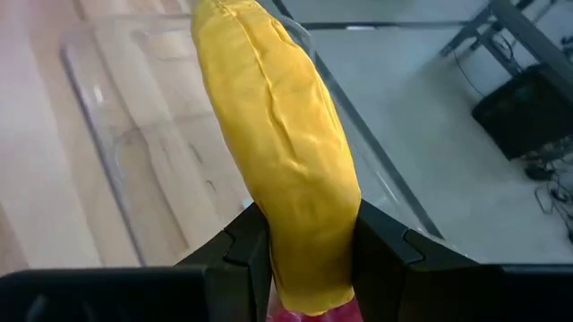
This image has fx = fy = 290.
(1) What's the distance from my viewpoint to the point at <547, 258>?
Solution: Somewhere near 1757 millimeters.
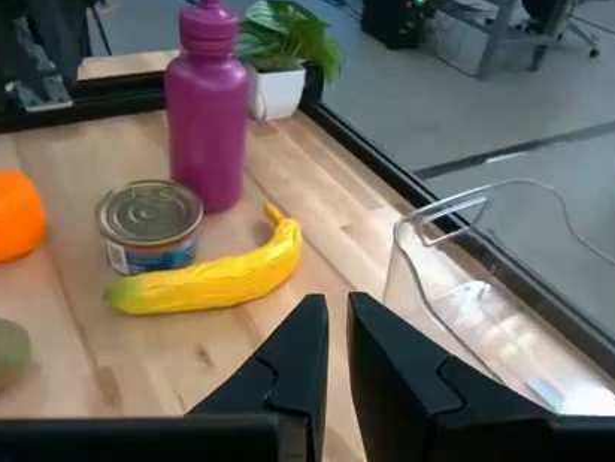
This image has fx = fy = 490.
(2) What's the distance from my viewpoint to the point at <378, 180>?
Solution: Somewhere near 563 millimeters.
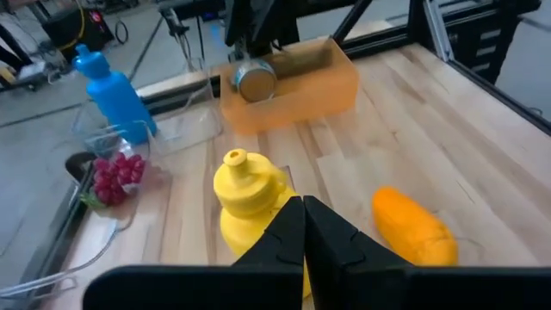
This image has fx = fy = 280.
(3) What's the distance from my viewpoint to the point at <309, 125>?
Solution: Somewhere near 515 millimeters.
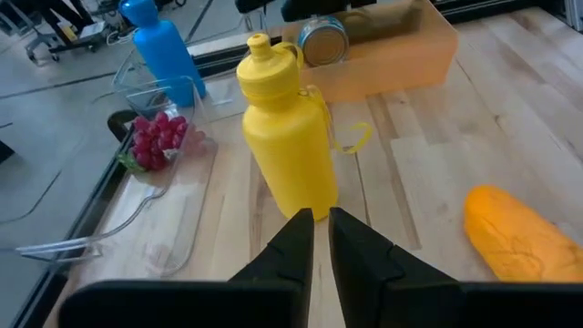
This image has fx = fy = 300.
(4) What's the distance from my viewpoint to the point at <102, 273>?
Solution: Somewhere near 343 millimeters.
